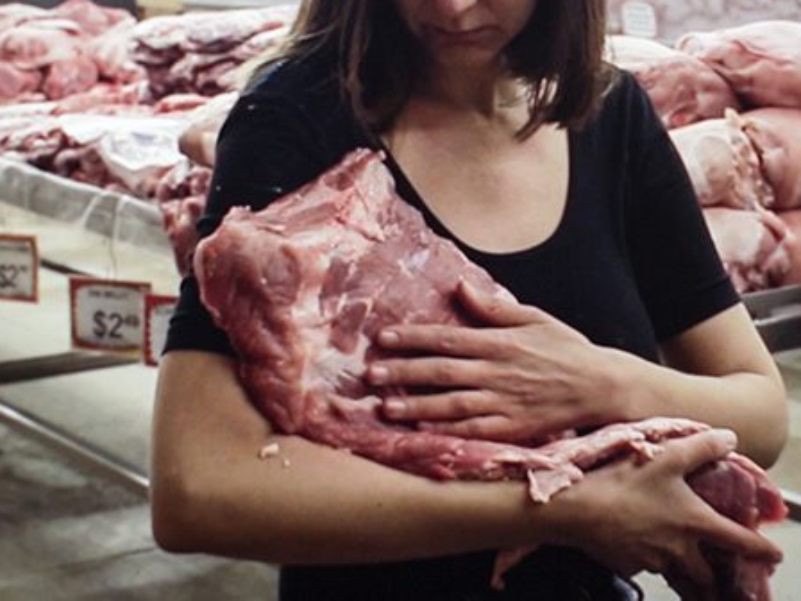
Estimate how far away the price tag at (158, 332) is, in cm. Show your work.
Opposite edges: (165, 294), (144, 364)
Actual span ≈ 14.1 cm
Span in the image = √((165 − 144)² + (364 − 294)²) = 73 px
Focal length ≈ 1730 px
Depth = focal length × actual span ÷ span in the image = 1730 × 14.1 ÷ 73 = 334.2 cm
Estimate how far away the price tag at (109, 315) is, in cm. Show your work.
Opposite edges: (68, 291), (150, 291)
Actual span ≈ 17.2 cm
Span in the image = 150 − 68 = 82 px
Depth = focal length × actual span ÷ span in the image = 1730 × 17.2 ÷ 82 = 362.9 cm
